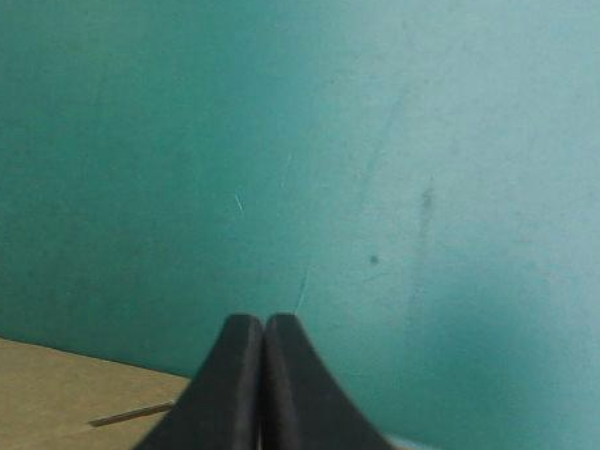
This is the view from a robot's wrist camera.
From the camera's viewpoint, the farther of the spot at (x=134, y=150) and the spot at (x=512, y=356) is the spot at (x=134, y=150).
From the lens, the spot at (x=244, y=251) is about 33.2 centimeters away.
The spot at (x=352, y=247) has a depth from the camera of 31.8 centimeters.
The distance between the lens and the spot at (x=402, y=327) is 30.9 centimeters.
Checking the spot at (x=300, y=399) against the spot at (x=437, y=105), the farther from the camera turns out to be the spot at (x=437, y=105).
